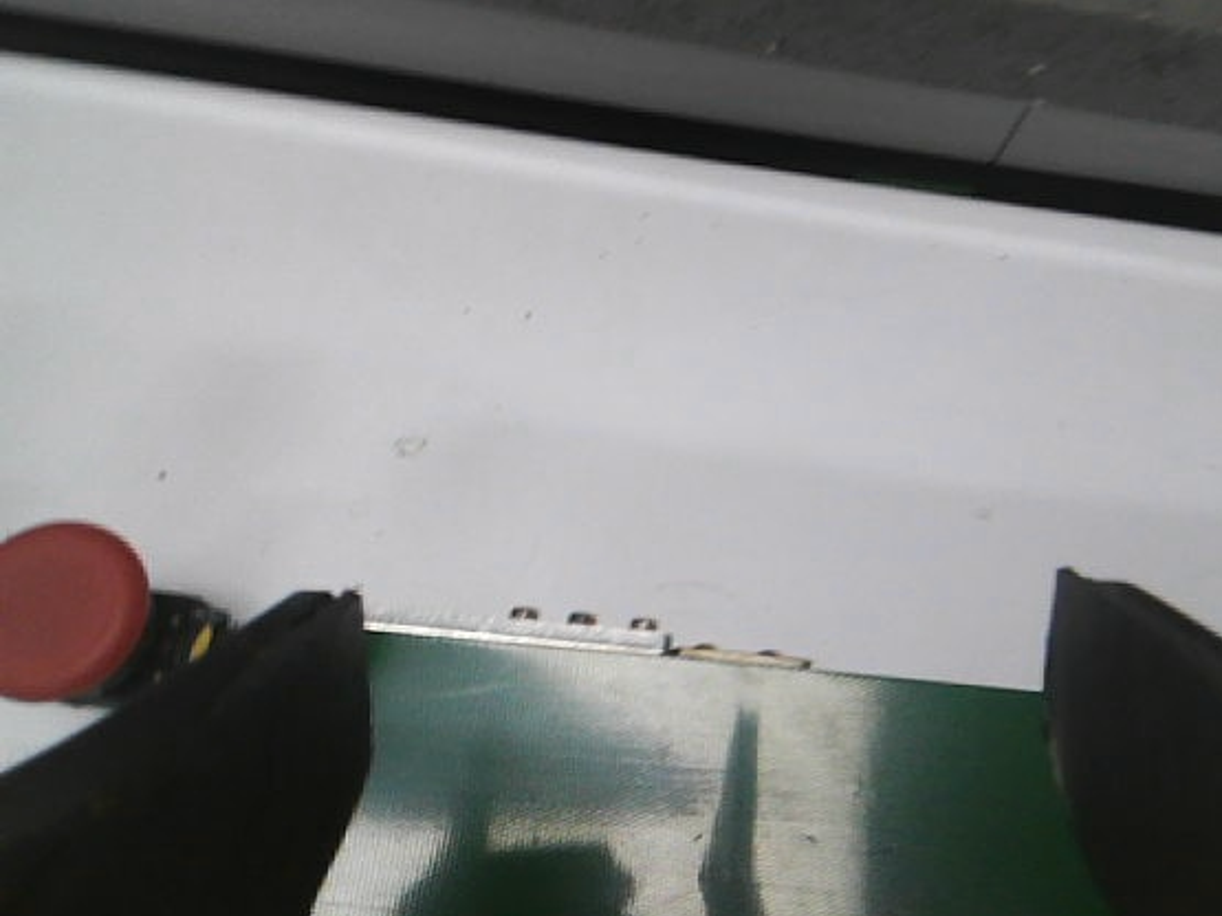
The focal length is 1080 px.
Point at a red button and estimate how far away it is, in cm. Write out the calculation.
Pixel: (75, 597)
Opposite edges: (74, 522), (74, 694)
Size in pixels = 694 - 522 = 172 px
True size: about 3.7 cm
Distance = focal length * true size / size in pixels = 1080 * 3.7 / 172 = 23.2 cm
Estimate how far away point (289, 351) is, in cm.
33.4
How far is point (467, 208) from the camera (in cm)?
36.1
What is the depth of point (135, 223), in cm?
34.5
